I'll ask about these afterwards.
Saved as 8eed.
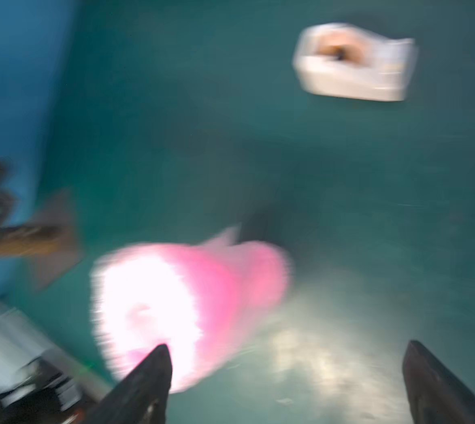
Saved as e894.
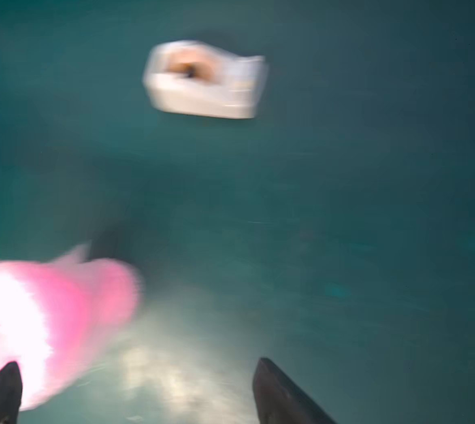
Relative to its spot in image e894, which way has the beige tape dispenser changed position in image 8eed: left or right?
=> right
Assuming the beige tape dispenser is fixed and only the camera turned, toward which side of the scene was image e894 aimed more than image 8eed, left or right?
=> right
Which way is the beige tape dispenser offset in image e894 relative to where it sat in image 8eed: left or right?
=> left
